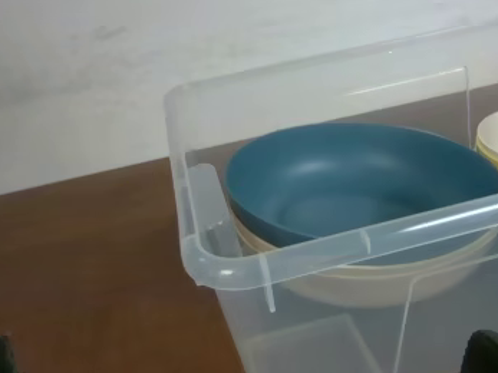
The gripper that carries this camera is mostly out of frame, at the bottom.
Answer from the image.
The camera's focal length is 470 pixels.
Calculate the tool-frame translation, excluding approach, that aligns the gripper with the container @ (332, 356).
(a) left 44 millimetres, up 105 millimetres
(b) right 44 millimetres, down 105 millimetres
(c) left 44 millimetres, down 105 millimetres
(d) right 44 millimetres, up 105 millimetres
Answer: (b) right 44 millimetres, down 105 millimetres
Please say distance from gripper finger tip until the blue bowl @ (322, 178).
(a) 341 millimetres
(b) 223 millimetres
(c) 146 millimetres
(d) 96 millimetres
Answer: (a) 341 millimetres
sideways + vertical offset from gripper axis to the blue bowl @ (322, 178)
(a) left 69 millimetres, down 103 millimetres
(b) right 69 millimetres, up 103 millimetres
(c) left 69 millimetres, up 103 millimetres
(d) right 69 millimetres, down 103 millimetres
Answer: (d) right 69 millimetres, down 103 millimetres
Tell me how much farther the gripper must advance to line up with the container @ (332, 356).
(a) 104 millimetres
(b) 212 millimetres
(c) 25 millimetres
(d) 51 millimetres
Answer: (a) 104 millimetres
